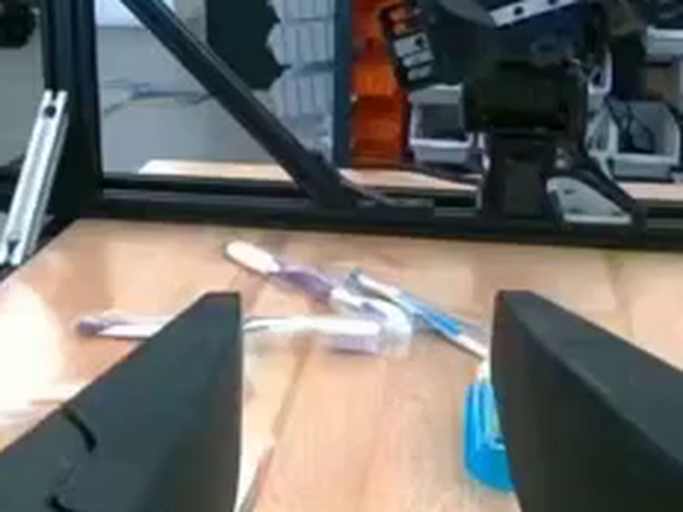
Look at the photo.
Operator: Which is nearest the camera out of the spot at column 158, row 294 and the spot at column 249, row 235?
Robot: spot at column 158, row 294
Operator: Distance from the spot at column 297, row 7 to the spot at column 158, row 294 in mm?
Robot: 2304
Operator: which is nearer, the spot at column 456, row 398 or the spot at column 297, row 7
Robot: spot at column 456, row 398
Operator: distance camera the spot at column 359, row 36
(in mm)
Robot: 2765
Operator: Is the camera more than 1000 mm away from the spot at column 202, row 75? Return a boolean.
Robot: False
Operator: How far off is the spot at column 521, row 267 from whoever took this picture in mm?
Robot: 704
